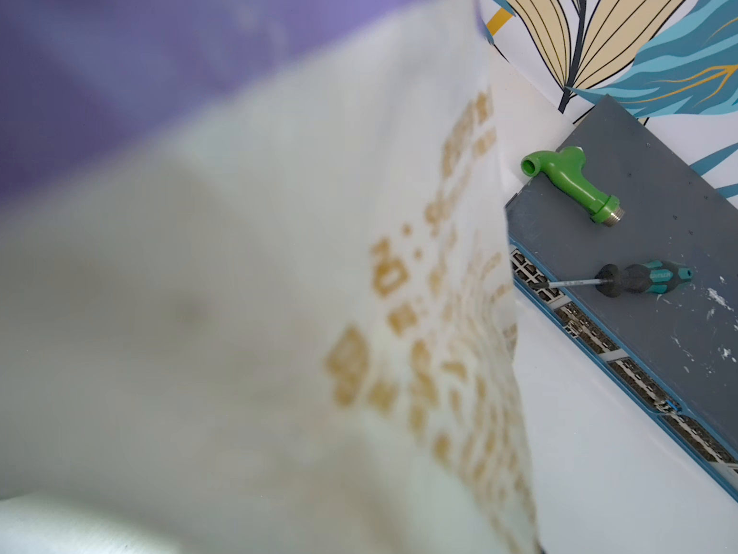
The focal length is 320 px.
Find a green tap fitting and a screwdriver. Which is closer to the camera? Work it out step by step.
Green tap fitting: at (562, 164), depth ≈ 31.9 cm
Screwdriver: at (658, 276), depth ≈ 28.8 cm
Comparison: 28.8 < 31.9
Closer to the camera: screwdriver
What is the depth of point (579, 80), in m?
0.449
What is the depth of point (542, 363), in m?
0.306
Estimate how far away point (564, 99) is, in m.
0.475
